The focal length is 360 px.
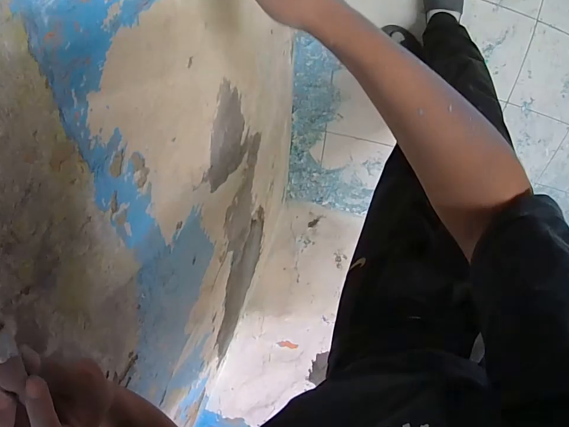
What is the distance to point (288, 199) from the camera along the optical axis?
1.650 meters

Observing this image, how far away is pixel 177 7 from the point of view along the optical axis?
0.312 metres

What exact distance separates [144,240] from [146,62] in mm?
194

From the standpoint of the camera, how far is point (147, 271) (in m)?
0.403

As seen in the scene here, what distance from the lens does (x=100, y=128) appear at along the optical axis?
25.0 centimetres

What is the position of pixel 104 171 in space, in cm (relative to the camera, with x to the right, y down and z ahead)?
(-14.6, -3.3, 26.8)

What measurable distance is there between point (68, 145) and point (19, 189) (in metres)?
0.052

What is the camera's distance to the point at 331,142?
1.334 metres

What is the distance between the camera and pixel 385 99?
28.6 cm

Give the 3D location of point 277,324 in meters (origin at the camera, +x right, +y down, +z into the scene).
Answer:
(-0.013, 0.413, 1.321)

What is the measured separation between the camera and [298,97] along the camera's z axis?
1.205m

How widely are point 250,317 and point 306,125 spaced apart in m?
0.732

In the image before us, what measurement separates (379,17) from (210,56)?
694 millimetres

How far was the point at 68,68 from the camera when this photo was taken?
0.640 feet

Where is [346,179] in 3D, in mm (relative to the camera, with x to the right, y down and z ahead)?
(257, -137, 1489)

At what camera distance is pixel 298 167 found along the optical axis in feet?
4.828
